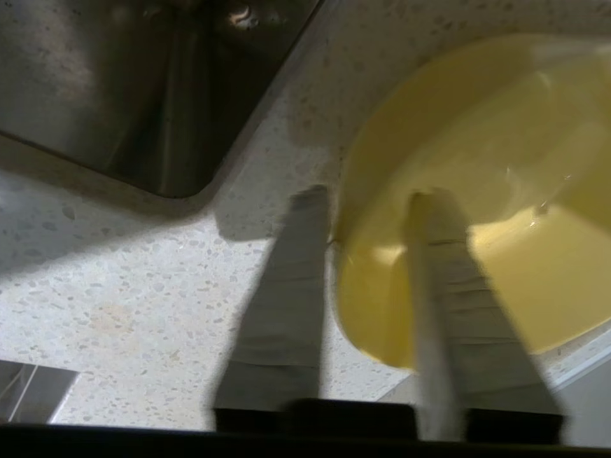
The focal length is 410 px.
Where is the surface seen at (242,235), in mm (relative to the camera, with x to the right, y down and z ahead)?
(-25, 2, 165)

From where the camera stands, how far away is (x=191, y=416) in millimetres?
229

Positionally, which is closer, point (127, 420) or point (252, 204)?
point (252, 204)

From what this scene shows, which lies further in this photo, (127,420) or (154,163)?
(127,420)

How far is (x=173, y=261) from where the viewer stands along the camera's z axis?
0.546ft

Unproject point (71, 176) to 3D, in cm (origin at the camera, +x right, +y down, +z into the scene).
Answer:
(-7.9, -1.8, 14.2)

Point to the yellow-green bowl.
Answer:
(531, 191)

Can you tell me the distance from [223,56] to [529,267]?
5.95 inches

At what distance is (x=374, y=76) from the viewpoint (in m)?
0.142

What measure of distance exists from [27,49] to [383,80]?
11.1 centimetres

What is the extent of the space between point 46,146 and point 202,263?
2.64 inches

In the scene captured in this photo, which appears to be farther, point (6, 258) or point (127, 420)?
point (127, 420)

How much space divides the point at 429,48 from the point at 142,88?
0.098 m

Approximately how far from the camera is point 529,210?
0.174m

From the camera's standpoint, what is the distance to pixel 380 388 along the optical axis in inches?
9.33

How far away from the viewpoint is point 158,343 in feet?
0.626

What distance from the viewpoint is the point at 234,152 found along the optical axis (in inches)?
5.85

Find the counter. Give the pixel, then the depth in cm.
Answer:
[111,266], 16.2 cm

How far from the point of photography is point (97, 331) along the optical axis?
18.0 centimetres
